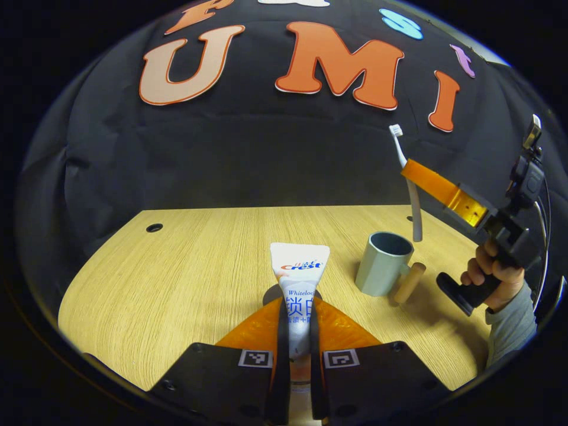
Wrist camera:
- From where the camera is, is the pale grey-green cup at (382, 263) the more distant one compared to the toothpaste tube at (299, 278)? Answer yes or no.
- Yes
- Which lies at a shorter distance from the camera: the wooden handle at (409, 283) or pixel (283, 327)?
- I'd say pixel (283, 327).
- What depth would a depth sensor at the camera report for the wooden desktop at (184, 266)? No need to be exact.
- It's 34 centimeters away.
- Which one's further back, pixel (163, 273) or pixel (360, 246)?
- Probably pixel (360, 246).
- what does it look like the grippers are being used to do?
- they seem to be handling a toothbrush and toothpaste, maybe to put some paste on the brush or tidy them up.
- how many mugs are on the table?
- there's one mug on the table.
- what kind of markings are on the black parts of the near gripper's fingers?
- they have square black and white marker tags on them.
